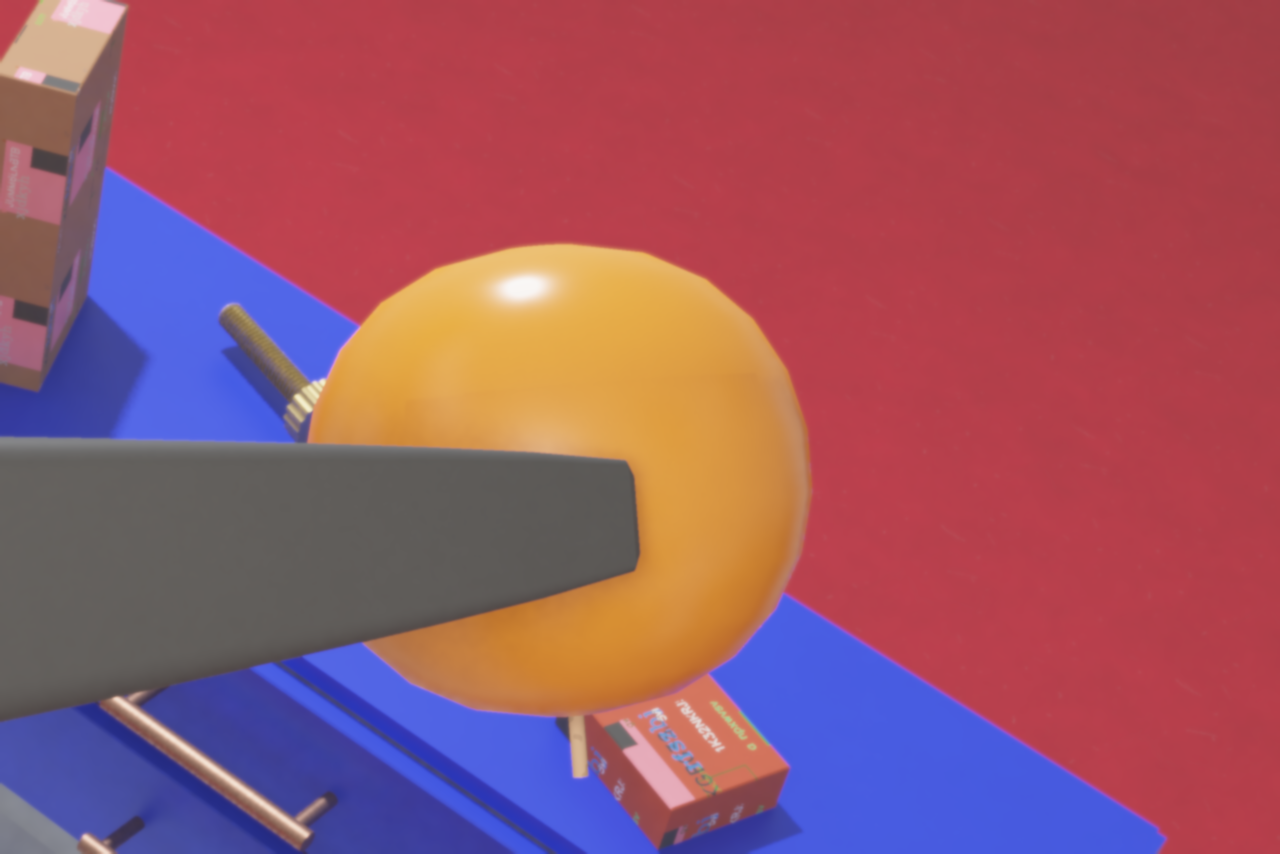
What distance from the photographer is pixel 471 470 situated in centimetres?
35.1

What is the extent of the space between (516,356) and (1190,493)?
7.065 ft

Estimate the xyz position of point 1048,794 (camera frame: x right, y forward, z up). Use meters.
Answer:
(0.202, 1.292, -0.182)

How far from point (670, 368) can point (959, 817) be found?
916mm

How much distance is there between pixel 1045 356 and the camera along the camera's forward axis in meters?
2.590

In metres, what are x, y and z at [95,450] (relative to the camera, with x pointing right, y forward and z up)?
(-0.067, 0.321, -0.003)

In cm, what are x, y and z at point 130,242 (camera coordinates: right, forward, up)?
(-28.7, 147.0, 10.4)

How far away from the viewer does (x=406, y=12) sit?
282.2 centimetres

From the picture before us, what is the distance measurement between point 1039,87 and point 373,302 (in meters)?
1.002

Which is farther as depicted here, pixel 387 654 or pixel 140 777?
pixel 140 777

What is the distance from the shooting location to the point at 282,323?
4.740ft

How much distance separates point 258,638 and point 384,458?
3.0 centimetres

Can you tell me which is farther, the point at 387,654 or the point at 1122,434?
the point at 1122,434

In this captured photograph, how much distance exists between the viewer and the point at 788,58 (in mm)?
2948

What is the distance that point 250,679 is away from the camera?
4.105 feet

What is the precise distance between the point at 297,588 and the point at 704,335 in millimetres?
84

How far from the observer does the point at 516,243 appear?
99.27 inches

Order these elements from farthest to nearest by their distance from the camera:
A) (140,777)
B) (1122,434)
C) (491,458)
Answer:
(1122,434) → (140,777) → (491,458)

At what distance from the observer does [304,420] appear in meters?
1.340

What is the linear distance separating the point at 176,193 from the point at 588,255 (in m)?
2.104

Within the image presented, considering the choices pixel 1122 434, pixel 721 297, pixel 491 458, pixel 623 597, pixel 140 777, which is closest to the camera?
pixel 491 458

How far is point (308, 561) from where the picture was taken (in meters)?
0.336

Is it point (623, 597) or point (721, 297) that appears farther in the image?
point (721, 297)
